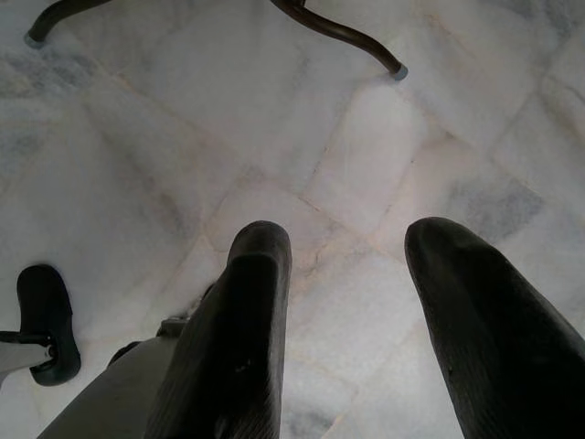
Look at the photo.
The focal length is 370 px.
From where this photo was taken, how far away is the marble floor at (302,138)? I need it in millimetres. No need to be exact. 647
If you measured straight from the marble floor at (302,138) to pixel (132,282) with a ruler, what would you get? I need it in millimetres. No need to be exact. 378
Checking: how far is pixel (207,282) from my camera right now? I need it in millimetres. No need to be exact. 630
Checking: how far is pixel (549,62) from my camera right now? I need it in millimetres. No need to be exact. 692
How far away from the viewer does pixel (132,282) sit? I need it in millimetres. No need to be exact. 619
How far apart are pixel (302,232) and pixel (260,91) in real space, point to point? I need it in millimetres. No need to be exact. 255
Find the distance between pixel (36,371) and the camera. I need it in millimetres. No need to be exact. 578
